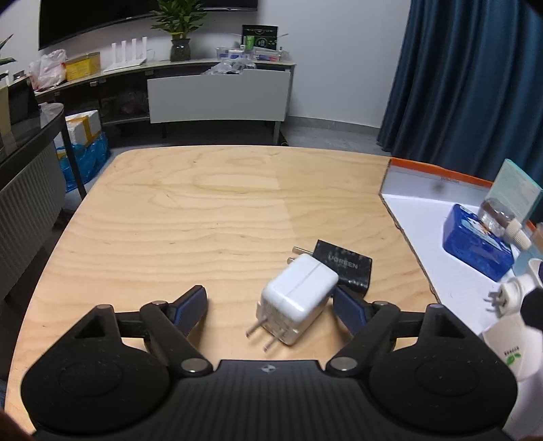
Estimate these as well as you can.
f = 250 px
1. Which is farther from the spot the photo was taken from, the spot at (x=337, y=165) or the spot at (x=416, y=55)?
the spot at (x=416, y=55)
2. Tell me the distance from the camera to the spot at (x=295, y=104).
approx. 140.2 cm
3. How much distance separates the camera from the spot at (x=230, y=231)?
approx. 21.0 cm
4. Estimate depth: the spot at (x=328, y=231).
approx. 22.2 cm
